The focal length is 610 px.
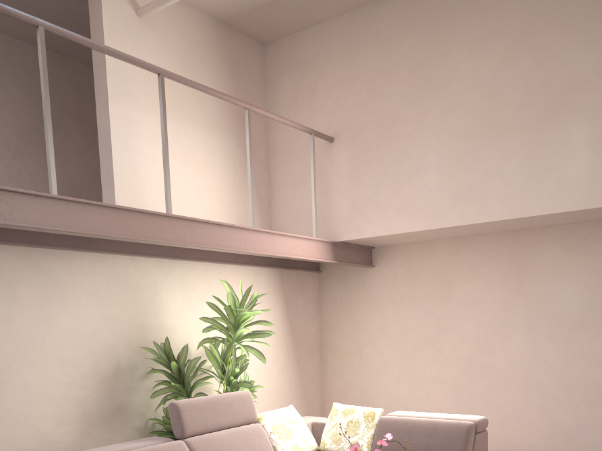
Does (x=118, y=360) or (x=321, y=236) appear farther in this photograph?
(x=321, y=236)

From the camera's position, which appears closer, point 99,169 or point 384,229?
point 384,229

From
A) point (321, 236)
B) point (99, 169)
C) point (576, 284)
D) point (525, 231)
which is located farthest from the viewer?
point (99, 169)

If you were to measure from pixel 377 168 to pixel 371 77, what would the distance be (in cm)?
80

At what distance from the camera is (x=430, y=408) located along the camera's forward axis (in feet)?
19.7

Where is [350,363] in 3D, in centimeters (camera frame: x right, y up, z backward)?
(54, -149, -665)

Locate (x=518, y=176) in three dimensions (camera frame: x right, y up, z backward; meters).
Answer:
(1.73, 0.38, -5.13)

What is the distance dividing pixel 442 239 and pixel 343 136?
1361mm

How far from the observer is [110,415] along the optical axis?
4600mm

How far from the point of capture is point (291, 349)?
6484 millimetres

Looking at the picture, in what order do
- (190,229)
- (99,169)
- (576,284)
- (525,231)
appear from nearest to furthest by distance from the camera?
(190,229) < (576,284) < (525,231) < (99,169)

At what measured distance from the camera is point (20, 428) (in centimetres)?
403

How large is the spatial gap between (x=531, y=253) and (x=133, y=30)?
3.84 metres

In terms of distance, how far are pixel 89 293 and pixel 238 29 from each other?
10.4 feet

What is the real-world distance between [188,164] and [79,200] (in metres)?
1.99

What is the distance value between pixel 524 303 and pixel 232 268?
2738 mm

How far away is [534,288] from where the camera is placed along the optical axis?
5.56 m

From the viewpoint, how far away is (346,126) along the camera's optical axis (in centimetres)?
620

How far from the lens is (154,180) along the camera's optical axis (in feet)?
18.0

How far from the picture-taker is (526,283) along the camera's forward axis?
562 centimetres

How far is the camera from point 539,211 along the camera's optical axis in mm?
4978

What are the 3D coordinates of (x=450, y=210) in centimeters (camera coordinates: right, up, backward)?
(128, 12, -544)

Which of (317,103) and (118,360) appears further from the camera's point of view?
(317,103)
